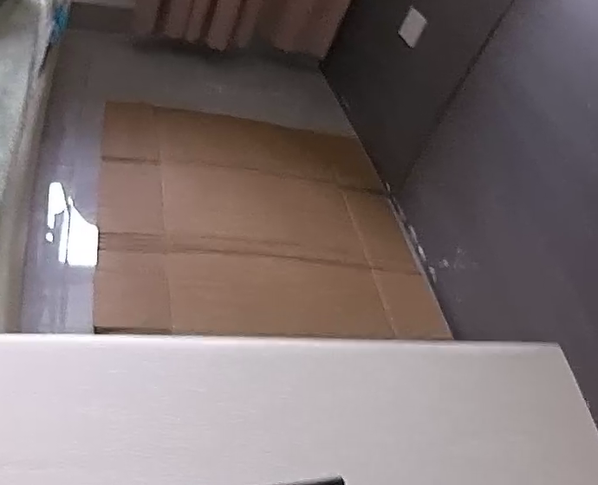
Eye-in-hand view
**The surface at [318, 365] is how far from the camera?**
around 31 centimetres

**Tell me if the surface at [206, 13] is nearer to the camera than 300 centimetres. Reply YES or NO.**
YES

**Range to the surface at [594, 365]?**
around 72 centimetres

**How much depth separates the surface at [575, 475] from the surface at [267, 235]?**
around 73 centimetres

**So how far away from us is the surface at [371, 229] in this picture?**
around 119 centimetres

